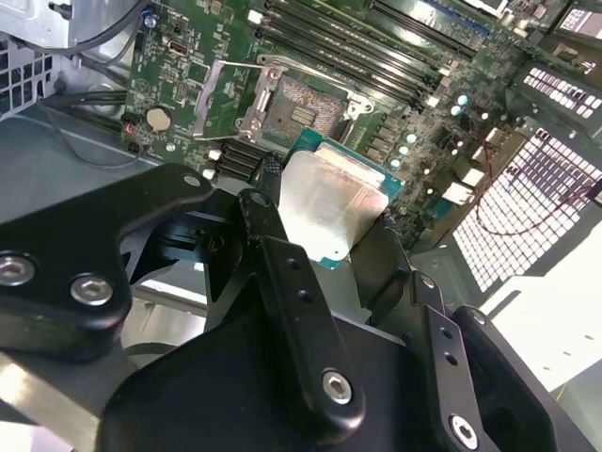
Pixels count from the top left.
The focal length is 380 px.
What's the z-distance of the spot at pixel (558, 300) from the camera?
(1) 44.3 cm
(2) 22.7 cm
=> 1
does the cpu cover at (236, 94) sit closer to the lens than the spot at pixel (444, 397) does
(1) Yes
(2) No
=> 2
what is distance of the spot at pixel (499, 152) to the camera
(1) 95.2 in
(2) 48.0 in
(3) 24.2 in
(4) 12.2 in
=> 4
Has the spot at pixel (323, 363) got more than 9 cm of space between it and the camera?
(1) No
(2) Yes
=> 1
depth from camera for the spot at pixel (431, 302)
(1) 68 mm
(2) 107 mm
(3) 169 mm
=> 2
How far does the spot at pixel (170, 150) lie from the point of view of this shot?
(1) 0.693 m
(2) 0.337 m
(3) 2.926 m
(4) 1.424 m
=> 2
